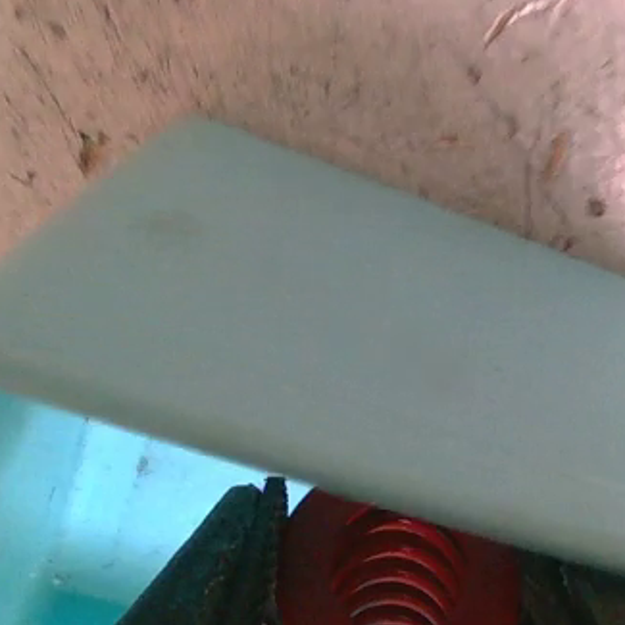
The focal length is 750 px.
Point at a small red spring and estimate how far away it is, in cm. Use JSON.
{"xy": [397, 602], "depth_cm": 9.4}
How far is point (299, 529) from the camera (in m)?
0.09
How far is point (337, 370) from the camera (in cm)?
7.1
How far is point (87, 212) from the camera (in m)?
0.08
